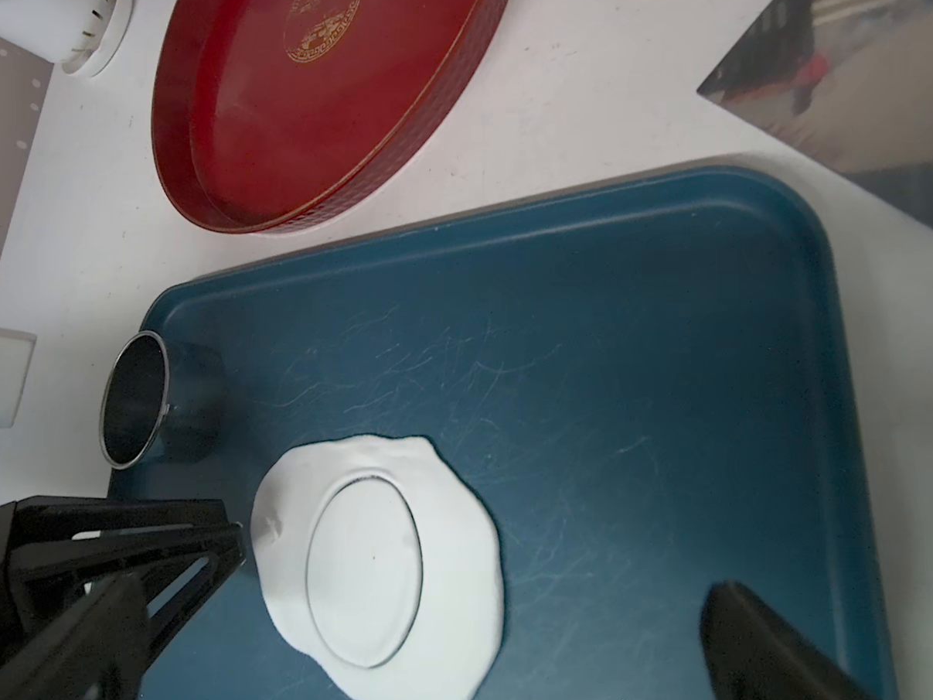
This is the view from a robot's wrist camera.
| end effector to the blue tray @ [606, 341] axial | 10 cm. |
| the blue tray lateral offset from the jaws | Right 6 cm. |
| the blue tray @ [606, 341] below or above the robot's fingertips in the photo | Above. |
